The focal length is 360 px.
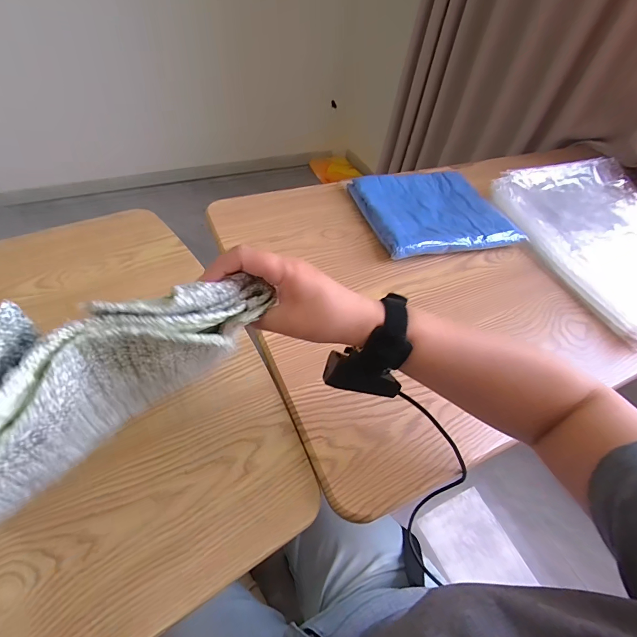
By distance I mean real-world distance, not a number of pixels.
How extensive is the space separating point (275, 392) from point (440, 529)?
0.851 m

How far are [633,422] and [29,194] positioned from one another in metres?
2.863

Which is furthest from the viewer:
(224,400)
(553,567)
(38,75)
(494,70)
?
(38,75)

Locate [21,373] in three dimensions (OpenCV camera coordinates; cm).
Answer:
(-16.9, 3.1, 20.2)

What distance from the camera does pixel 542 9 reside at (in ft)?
3.176

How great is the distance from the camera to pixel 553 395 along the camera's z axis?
0.300 meters

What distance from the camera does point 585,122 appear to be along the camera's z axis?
3.284 feet

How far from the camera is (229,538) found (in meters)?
0.351

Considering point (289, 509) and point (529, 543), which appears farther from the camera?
point (529, 543)

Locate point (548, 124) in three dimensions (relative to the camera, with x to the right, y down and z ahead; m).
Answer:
(0.697, -0.587, 1.081)

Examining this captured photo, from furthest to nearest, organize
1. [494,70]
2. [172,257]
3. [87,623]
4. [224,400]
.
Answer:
[494,70] > [172,257] > [224,400] > [87,623]

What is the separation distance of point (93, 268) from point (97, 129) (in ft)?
6.207

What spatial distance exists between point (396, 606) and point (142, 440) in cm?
32.9

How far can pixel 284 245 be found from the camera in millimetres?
605

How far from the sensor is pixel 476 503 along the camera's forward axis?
1.096 metres

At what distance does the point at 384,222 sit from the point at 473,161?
2.957 ft

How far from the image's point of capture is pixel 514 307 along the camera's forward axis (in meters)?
0.577

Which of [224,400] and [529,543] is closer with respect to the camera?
[224,400]

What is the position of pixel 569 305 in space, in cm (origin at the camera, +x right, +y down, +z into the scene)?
(43.3, -2.2, 61.4)

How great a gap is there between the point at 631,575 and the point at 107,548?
0.413m

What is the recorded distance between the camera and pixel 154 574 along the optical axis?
0.329 meters

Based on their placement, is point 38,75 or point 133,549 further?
point 38,75

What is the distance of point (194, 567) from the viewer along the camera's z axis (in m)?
0.335
